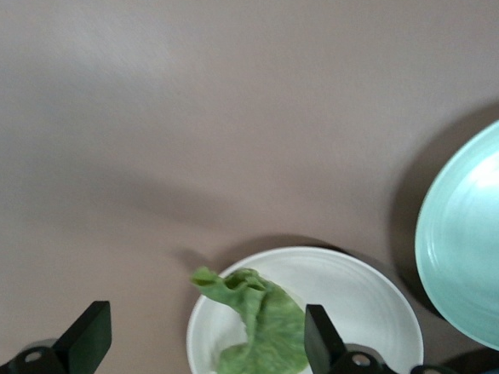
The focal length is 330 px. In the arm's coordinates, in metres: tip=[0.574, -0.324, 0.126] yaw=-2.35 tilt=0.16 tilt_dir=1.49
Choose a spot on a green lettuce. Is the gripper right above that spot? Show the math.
Green lettuce: pixel (272, 355)
Spot straight below the gripper: (236, 237)
Error right in the image ~ 0.033 m
Error up in the image ~ -0.111 m
Image right, in the arm's axes = (cos(yaw), sin(yaw)) = (cos(-2.35), sin(-2.35)) = (-0.703, -0.711)
Image up, in the arm's axes = (-sin(yaw), cos(yaw)) = (0.711, -0.703)
Move = error right * image right + error up * image up = 0.033 * (-0.703, -0.711) + (-0.111) * (0.711, -0.703) = (-0.102, 0.055) m
Target = tip + move = (0.574, -0.324) + (-0.102, 0.055) = (0.472, -0.269) m
Length of the move = sqrt((-0.102)**2 + 0.055**2) = 0.116 m
Lined up (within 0.02 m)? 0.116 >= 0.02, so no
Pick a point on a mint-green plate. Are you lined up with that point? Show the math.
Mint-green plate: pixel (458, 221)
Spot straight below the gripper: (236, 237)
Error right in the image ~ 0.175 m
Error up in the image ~ 0.020 m
Image right, in the arm's axes = (cos(yaw), sin(yaw)) = (cos(-2.35), sin(-2.35)) = (-0.703, -0.711)
Image up, in the arm's axes = (-sin(yaw), cos(yaw)) = (0.711, -0.703)
Move = error right * image right + error up * image up = 0.175 * (-0.703, -0.711) + 0.020 * (0.711, -0.703) = (-0.109, -0.138) m
Target = tip + move = (0.574, -0.324) + (-0.109, -0.138) = (0.465, -0.462) m
Length of the move = sqrt((-0.109)**2 + (-0.138)**2) = 0.176 m
Lined up (within 0.02 m)? 0.176 >= 0.02, so no
